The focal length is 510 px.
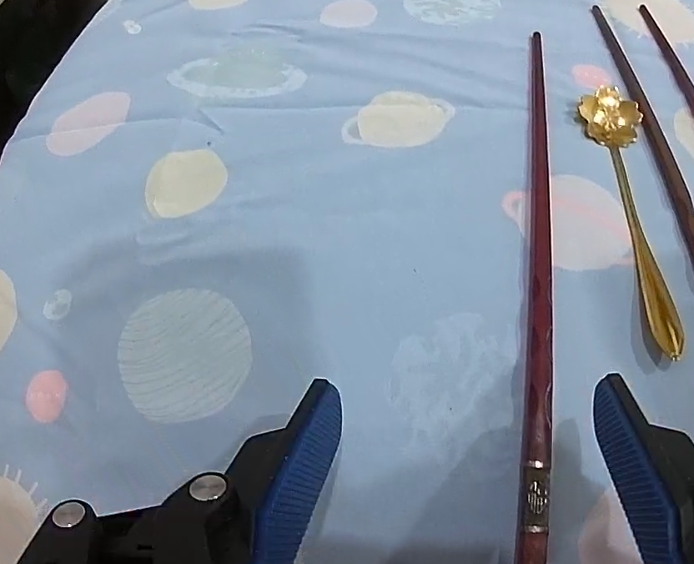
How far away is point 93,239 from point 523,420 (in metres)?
0.168

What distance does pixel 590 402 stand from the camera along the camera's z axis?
135 millimetres

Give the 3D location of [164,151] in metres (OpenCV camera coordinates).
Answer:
(-0.080, -0.053, 0.204)

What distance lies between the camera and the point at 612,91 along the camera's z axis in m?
0.182

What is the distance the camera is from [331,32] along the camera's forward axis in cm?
23.4

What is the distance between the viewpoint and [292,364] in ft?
0.503

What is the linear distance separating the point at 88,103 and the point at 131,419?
6.58 inches

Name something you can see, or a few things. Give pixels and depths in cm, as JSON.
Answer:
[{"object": "chopstick", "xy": [535, 327], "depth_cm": 14.7}, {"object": "tablecloth", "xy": [295, 209], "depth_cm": 18.1}]

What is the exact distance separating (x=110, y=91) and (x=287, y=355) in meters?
0.177

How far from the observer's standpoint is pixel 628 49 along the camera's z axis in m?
0.211

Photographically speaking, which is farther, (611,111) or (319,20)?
(319,20)

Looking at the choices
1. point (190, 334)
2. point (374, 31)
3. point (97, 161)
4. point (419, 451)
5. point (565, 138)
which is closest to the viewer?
point (419, 451)

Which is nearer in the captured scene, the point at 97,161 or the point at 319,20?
the point at 97,161

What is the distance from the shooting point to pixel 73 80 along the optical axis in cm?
24.5

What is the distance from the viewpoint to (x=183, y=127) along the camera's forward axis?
8.28 inches

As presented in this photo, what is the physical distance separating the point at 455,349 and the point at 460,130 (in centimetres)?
9.1

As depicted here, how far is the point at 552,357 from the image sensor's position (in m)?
0.143

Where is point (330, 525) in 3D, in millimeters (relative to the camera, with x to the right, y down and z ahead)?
(-7, 66, 129)
